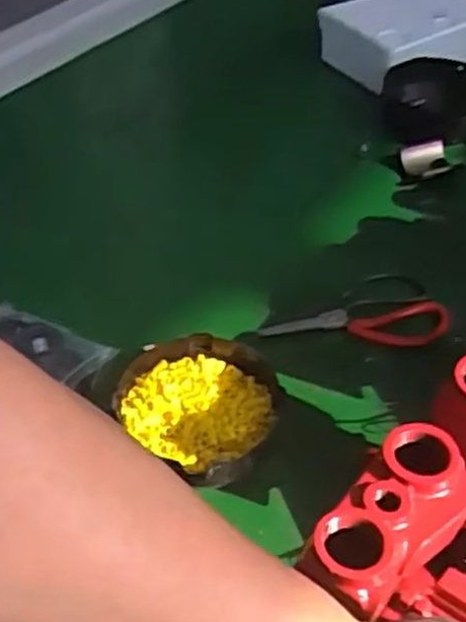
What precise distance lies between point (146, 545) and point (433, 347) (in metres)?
0.539

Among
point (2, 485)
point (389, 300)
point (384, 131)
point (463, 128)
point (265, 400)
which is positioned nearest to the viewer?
point (2, 485)

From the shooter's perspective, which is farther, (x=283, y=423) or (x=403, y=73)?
(x=403, y=73)

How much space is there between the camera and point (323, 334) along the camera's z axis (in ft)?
2.508

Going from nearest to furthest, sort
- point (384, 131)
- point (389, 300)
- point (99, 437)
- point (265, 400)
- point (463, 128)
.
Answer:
1. point (99, 437)
2. point (265, 400)
3. point (389, 300)
4. point (463, 128)
5. point (384, 131)

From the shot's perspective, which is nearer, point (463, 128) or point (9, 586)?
point (9, 586)

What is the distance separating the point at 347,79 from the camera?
112.0 cm

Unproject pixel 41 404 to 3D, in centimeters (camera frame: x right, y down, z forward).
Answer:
(-6.1, 2.9, 23.5)

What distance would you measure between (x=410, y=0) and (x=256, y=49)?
25.9 centimetres

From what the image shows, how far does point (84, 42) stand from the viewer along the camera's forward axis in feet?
3.990

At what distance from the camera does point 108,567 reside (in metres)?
0.241

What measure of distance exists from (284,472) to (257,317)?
6.89 inches

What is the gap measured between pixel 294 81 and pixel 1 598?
3.670 feet

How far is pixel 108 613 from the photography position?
250 mm

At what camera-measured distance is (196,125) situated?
118.7 cm

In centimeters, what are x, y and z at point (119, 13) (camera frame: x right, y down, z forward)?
(-18.7, -47.9, 128.0)

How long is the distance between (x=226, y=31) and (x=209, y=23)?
29 mm

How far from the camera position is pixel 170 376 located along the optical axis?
0.687 metres

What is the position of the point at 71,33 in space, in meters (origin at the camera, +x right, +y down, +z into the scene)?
(-0.255, -0.431, 1.231)

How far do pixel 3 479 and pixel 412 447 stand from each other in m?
0.283

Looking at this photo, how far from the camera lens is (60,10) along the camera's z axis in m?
1.286

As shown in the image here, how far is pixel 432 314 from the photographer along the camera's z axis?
29.93 inches

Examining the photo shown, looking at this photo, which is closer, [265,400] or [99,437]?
[99,437]
